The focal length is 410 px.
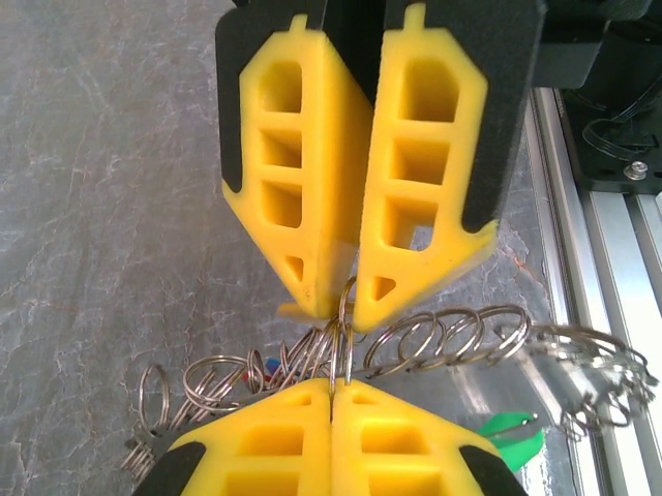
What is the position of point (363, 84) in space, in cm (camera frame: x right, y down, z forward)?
(0.9, -4.1, 10.0)

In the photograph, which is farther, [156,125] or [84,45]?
[84,45]

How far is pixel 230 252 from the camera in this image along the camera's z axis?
278 millimetres

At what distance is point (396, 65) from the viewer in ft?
0.241

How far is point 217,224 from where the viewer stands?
0.964ft

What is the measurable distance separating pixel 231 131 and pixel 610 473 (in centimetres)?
22.8

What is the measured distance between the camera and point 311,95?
0.082 m

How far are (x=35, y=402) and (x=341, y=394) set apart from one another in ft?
0.758

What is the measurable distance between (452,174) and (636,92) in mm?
310

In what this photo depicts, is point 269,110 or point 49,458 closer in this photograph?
point 269,110

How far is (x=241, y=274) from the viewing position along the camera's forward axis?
268 millimetres

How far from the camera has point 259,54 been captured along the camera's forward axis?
0.280 feet

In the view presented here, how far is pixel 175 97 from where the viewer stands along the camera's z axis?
0.386 m

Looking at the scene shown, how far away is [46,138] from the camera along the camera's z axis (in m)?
0.365

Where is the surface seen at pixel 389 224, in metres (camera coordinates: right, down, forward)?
(0.013, -0.005, 0.085)

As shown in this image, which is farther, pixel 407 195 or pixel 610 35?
pixel 610 35

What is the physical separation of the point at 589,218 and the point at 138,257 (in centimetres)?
31.1
